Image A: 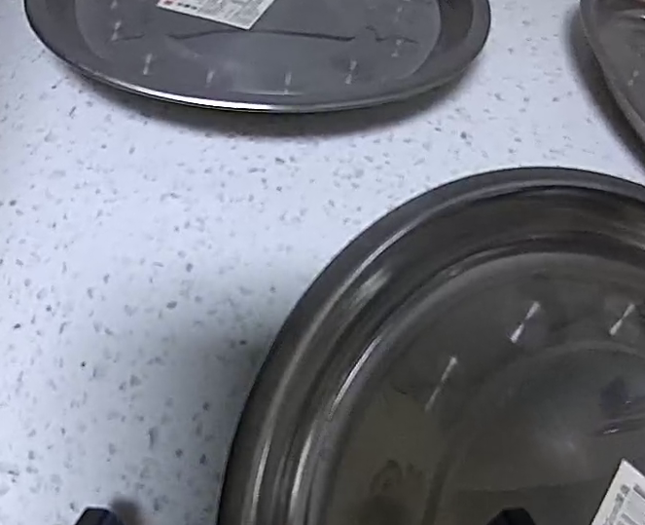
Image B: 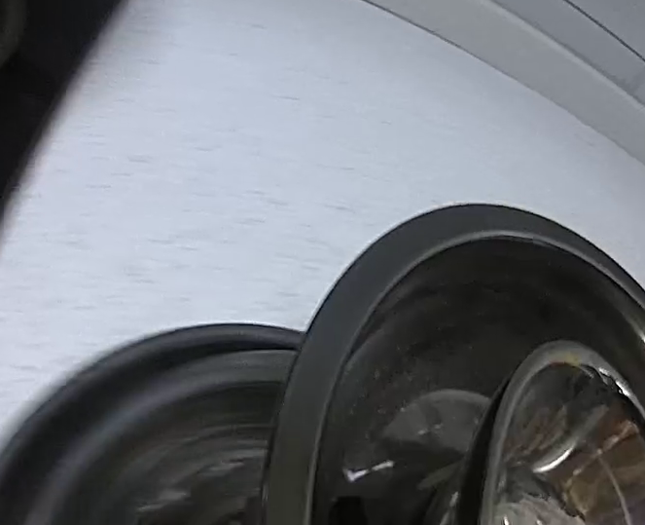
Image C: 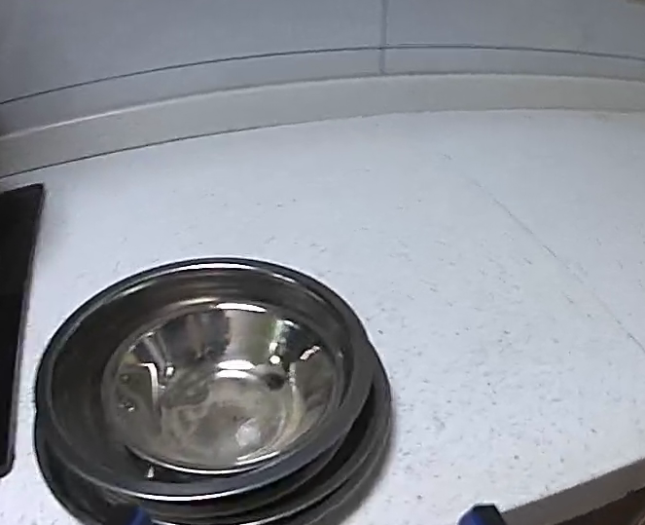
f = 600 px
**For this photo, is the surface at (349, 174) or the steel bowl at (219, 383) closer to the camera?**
the steel bowl at (219, 383)

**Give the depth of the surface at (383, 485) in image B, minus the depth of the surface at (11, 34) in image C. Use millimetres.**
-454 millimeters

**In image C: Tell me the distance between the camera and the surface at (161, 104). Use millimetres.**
approx. 679 millimeters

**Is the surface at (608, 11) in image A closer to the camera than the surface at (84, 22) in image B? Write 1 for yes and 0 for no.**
1

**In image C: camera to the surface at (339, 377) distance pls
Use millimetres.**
approx. 315 millimeters

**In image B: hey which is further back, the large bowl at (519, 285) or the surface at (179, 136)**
the surface at (179, 136)

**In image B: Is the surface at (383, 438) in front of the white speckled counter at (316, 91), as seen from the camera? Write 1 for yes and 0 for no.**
1

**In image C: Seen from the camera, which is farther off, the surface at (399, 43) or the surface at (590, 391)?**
the surface at (399, 43)

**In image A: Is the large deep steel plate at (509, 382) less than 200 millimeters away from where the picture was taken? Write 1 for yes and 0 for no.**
1

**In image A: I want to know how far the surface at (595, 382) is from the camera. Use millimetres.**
approx. 147 millimeters

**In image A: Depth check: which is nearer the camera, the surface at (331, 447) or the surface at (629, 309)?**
the surface at (331, 447)

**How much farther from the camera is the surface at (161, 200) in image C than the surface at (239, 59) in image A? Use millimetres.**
375 millimeters

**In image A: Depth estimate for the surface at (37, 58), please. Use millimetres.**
approx. 191 millimeters

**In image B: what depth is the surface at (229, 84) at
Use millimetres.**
approx. 308 millimeters

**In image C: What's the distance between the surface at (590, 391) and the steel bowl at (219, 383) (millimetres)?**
approx. 241 millimeters

